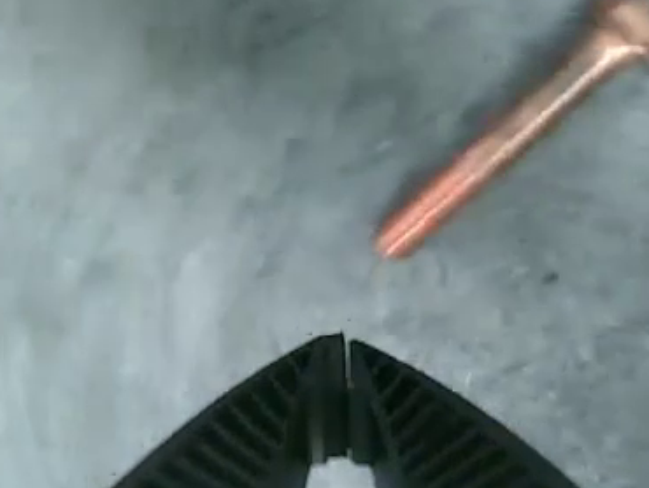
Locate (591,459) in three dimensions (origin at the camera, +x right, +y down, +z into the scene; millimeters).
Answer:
(64, 52, 187)

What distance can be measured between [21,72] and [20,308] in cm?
5.9

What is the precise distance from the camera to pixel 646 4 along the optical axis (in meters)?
0.14

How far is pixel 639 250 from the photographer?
17.1 centimetres

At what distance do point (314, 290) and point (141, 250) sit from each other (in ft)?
0.14

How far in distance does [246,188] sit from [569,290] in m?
0.08

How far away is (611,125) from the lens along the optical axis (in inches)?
6.52

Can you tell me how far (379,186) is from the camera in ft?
0.59

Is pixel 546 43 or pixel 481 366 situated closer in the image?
pixel 546 43

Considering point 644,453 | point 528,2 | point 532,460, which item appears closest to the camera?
point 532,460

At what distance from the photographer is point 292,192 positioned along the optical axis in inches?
7.30

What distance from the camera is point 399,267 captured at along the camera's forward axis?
185mm

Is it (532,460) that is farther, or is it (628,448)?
(628,448)

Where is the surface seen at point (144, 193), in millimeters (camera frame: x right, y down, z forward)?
(-43, -12, 193)

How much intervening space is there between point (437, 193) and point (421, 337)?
3.8 cm

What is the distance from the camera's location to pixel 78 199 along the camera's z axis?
197 mm

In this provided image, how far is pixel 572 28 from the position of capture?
0.532ft

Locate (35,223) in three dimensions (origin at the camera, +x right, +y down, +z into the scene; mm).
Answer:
(-70, -5, 202)

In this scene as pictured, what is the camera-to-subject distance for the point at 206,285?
0.20 meters

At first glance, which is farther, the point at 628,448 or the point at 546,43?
the point at 628,448

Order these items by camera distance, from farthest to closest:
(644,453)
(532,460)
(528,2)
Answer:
(644,453)
(528,2)
(532,460)

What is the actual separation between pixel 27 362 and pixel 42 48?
3.17 inches

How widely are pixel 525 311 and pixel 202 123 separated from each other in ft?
0.28
